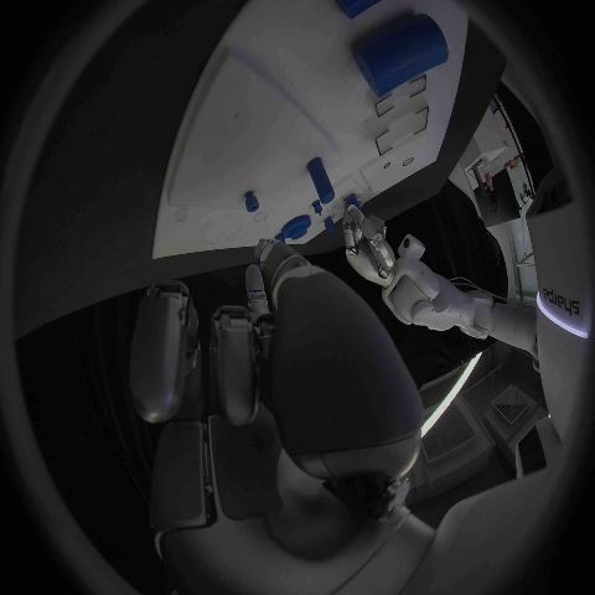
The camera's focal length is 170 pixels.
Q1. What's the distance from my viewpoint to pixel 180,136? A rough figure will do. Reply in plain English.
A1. About 3 inches.

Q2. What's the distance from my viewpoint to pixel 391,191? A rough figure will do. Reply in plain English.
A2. About 14 inches.

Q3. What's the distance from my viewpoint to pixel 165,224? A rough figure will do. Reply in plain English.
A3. About 6 inches.

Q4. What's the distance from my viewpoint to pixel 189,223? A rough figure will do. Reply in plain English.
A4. About 7 inches.

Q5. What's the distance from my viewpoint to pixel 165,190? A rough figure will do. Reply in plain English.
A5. About 4 inches.

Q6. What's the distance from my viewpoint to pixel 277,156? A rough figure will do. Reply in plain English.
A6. About 5 inches.

